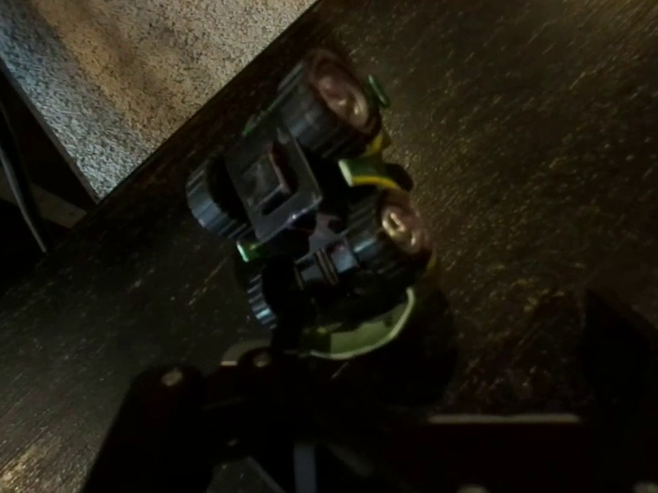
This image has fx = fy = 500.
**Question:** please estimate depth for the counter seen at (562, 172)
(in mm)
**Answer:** Its depth is about 179 mm.

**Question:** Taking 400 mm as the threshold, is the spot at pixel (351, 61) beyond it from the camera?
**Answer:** no

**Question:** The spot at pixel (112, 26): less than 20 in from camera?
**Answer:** no

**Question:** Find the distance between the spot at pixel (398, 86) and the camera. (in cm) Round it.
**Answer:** Looks like 20 cm.

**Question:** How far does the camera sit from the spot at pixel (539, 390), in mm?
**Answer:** Around 161 mm.

